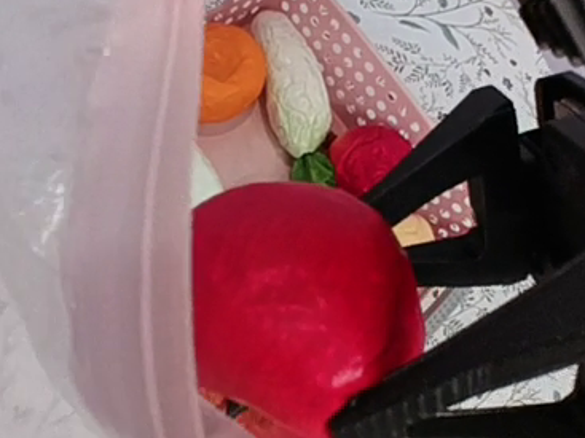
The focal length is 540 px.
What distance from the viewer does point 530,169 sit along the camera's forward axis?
0.155 metres

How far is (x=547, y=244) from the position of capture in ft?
0.523

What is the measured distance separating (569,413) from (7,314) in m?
0.311

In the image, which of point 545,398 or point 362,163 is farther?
point 545,398

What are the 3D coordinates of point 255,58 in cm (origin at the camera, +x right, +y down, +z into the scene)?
(-2.8, -12.1, 39.7)

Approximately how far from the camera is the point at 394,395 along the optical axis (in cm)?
10.2

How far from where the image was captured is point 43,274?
0.306 m

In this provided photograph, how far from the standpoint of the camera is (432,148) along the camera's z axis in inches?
5.97

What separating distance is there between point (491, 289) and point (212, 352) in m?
0.437

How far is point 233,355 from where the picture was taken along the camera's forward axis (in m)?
0.109

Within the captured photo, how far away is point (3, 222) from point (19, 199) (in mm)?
18

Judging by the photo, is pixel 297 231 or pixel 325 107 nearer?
pixel 297 231

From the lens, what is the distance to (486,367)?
94mm

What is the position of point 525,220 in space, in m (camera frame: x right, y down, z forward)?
(0.075, 0.000, 0.164)

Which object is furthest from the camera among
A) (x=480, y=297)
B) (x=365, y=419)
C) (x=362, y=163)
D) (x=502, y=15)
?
(x=502, y=15)

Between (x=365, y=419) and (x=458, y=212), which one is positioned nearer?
(x=365, y=419)

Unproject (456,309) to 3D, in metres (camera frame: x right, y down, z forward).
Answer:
(0.148, 0.082, 0.470)

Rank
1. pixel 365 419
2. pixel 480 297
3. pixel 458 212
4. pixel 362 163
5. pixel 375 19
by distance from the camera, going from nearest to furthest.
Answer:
pixel 365 419 < pixel 362 163 < pixel 458 212 < pixel 480 297 < pixel 375 19

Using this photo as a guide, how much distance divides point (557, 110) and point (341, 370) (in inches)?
4.22

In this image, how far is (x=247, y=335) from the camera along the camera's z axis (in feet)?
0.354

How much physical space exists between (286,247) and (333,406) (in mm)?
34

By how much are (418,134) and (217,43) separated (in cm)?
17.2

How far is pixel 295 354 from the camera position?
105 mm
